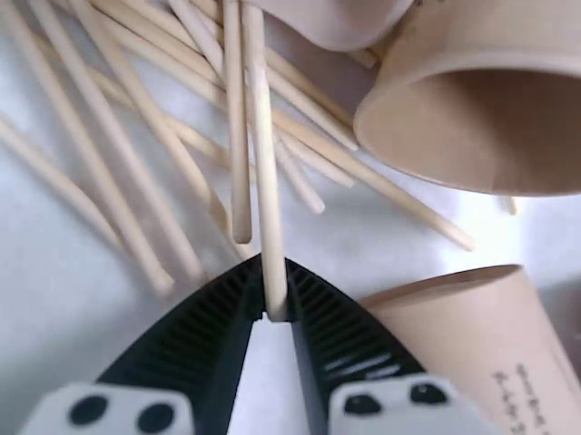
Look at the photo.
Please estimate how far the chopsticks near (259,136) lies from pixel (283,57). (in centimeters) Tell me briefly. The straight-line distance between the chopsticks near (259,136) and pixel (283,57) is 4.4 centimeters.
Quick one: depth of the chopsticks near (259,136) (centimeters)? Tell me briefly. Seen from the camera, the chopsticks near (259,136) lies at a depth of 11.9 centimeters.
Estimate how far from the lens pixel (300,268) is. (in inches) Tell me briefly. Pixel (300,268) is at a depth of 4.9 inches.
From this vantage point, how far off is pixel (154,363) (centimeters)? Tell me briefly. The camera is separated from pixel (154,363) by 8.8 centimeters.
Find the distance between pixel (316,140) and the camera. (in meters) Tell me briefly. Seen from the camera, pixel (316,140) lies at a depth of 0.146 meters.
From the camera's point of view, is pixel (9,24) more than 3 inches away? Yes.
